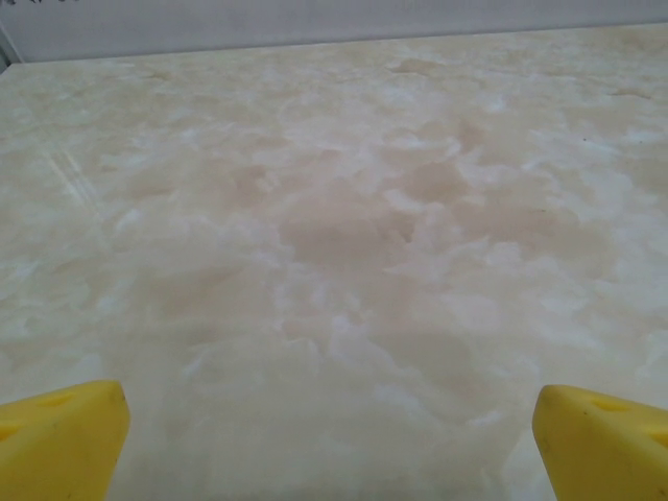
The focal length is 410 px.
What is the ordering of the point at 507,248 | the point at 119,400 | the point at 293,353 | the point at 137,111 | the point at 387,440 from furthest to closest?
1. the point at 137,111
2. the point at 507,248
3. the point at 293,353
4. the point at 387,440
5. the point at 119,400

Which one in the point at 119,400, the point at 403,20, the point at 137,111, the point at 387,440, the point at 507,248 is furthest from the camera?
the point at 403,20

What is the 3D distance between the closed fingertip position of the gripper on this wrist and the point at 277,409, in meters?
0.074

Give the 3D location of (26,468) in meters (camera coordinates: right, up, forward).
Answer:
(-0.048, -0.034, 0.065)

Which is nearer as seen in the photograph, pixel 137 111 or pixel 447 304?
pixel 447 304

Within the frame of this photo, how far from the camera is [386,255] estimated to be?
8.14 inches

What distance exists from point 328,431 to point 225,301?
0.077m

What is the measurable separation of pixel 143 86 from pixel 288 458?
1.037 ft

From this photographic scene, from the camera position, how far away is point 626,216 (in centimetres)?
21.5

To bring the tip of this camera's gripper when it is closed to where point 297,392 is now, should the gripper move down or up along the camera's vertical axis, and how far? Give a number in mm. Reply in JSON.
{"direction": "down", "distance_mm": 21}

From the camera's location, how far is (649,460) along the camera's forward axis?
0.204 feet

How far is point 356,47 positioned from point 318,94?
0.281 feet

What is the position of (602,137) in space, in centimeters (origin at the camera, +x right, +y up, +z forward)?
(17.6, 7.5, 26.0)

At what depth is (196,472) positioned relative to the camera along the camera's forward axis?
0.147m

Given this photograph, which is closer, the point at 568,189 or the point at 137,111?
the point at 568,189

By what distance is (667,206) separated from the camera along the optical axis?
21.8 cm

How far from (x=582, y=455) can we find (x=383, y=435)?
0.085 meters

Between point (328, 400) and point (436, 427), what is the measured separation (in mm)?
42

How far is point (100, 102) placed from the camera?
0.323 m

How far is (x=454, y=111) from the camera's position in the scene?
287mm

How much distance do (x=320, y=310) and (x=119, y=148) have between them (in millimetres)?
194

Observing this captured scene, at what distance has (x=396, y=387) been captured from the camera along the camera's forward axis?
6.43 inches

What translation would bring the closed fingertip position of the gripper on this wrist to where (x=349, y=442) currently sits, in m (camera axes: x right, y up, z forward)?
(0.007, -0.035, 0.057)

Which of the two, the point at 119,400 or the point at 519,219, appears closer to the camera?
the point at 119,400

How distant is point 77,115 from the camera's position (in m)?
0.312

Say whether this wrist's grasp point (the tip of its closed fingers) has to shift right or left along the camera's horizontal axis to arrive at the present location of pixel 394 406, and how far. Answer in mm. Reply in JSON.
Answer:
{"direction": "right", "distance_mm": 25}

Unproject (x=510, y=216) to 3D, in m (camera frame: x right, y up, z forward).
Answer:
(0.098, 0.020, 0.219)
